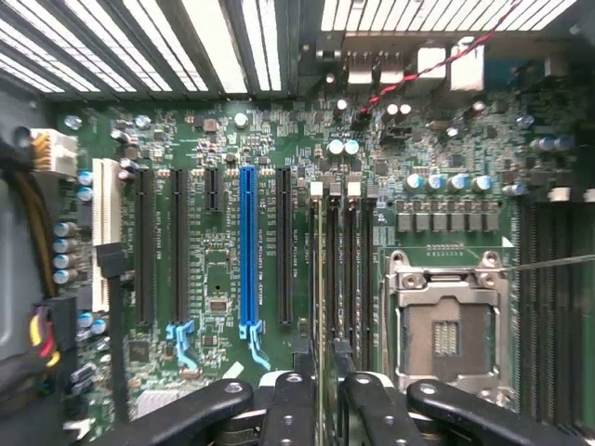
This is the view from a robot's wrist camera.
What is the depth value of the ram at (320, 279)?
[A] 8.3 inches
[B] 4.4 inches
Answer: A
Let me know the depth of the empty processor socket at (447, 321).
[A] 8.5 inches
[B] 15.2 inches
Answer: A
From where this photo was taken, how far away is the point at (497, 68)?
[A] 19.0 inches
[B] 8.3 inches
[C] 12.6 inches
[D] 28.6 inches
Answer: B
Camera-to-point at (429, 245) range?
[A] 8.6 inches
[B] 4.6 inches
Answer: A
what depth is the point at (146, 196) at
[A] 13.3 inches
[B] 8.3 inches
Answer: B
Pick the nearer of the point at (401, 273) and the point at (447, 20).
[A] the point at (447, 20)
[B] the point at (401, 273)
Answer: A
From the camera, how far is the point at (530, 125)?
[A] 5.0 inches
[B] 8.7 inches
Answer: B
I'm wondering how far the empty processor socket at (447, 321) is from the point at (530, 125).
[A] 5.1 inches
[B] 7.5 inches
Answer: A
